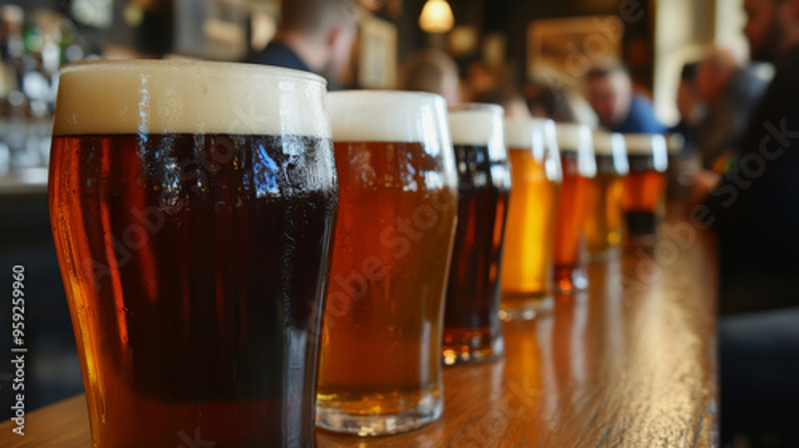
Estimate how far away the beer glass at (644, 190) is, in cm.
219.7
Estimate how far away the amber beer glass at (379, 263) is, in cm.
68.0
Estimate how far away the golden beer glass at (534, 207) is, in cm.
115.0
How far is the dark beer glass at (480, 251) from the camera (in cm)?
89.3
